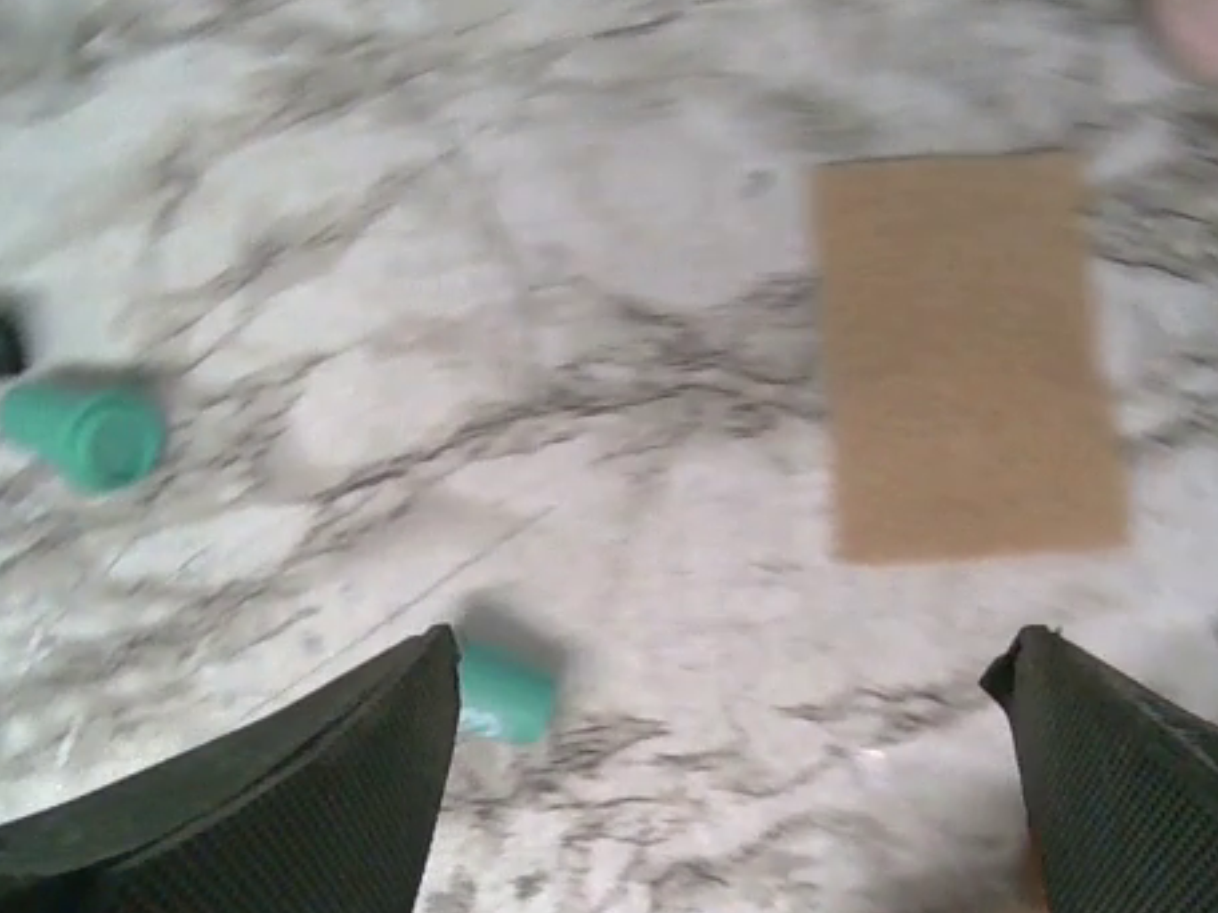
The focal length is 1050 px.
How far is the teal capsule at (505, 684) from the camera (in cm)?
33.9
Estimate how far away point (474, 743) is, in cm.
35.6
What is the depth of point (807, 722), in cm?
35.9
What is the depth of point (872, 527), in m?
0.366
